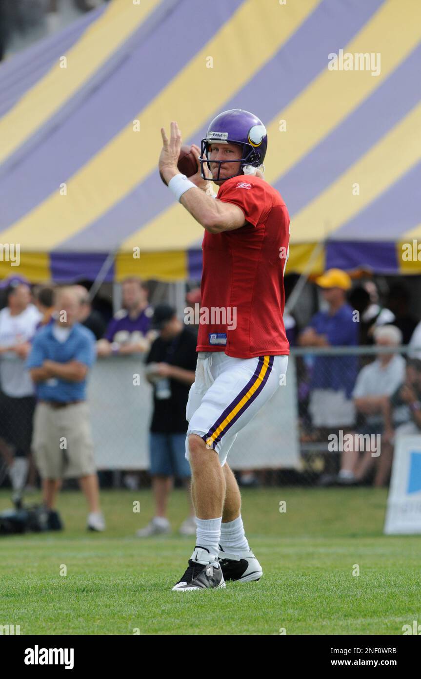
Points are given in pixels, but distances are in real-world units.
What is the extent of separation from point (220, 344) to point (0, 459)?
8.44 metres

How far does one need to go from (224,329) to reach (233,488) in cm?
89

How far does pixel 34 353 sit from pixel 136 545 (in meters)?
2.75

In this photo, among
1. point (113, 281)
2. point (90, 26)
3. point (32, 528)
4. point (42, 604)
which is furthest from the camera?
point (90, 26)

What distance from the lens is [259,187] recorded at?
5.92 metres

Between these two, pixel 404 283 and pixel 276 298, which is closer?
pixel 276 298

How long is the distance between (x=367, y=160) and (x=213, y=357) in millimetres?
7946

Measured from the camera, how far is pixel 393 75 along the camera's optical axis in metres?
14.1

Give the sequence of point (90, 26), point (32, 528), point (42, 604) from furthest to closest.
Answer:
point (90, 26), point (32, 528), point (42, 604)

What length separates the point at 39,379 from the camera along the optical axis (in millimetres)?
12039

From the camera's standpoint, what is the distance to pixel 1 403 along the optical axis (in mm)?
13656

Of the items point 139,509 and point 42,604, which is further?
point 139,509

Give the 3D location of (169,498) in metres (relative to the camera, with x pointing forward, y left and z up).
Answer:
(14.20, 0.52, -2.00)

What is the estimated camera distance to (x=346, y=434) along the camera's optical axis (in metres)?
12.2

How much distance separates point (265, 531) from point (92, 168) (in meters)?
5.26

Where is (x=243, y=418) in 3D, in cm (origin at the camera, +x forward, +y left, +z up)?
(593, -17, -42)

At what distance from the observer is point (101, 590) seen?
19.2 ft

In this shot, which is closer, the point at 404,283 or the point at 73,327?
the point at 73,327

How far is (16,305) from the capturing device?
14125 millimetres

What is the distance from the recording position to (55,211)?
45.2 ft

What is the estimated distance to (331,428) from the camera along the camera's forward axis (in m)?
12.3

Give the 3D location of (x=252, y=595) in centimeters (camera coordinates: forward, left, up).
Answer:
(556, -21, -127)

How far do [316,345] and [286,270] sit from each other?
131cm
